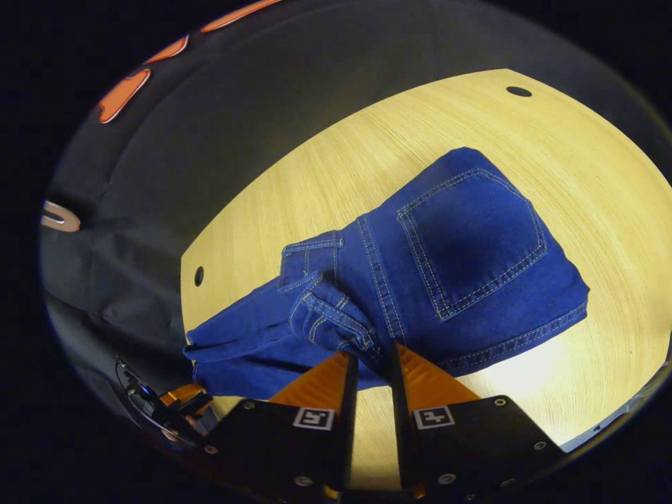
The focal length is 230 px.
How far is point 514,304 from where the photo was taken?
12.6 centimetres

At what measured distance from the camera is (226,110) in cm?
25.3

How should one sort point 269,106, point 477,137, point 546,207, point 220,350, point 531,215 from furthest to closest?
point 220,350
point 269,106
point 477,137
point 546,207
point 531,215

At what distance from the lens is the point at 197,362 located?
36.3 centimetres

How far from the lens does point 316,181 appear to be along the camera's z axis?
35.1 centimetres

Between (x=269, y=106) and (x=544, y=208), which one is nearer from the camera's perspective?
(x=544, y=208)

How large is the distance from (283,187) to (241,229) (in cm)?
12.8

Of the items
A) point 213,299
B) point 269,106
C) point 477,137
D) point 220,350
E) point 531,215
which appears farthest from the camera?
point 213,299

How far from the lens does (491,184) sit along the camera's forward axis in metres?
0.160

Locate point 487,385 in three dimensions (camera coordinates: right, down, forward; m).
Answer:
(0.141, 0.149, 0.141)

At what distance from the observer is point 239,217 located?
443 mm

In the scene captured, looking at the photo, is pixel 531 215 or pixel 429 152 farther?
pixel 429 152

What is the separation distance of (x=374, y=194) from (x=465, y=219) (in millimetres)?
140

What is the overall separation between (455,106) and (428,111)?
0.053 metres

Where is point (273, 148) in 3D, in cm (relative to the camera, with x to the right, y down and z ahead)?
(-13.2, -23.1, 39.0)

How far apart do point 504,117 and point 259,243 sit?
0.478 m

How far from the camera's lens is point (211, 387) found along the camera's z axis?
1.037 ft

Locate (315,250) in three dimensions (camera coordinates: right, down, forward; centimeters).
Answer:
(-2.5, -0.2, 27.3)

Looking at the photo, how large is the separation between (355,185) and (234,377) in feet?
1.317

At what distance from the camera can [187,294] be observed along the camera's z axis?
50.7 cm

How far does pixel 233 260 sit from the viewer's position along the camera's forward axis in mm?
410

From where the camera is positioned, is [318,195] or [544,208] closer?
[544,208]

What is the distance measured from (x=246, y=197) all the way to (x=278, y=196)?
119mm
